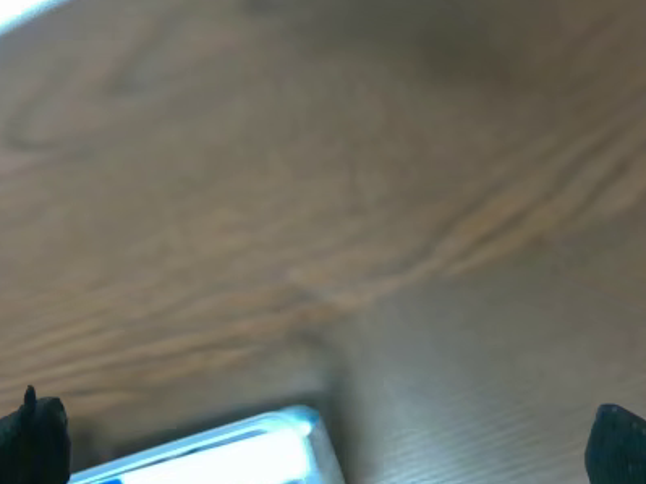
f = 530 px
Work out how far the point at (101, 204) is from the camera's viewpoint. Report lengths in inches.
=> 17.2 in
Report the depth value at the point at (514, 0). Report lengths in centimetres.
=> 38.0 cm
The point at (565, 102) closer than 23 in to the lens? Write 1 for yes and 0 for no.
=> 1
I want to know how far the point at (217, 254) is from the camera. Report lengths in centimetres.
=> 41.0 cm
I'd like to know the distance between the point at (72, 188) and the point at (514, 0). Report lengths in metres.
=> 0.379 m
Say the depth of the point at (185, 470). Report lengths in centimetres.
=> 36.5 cm
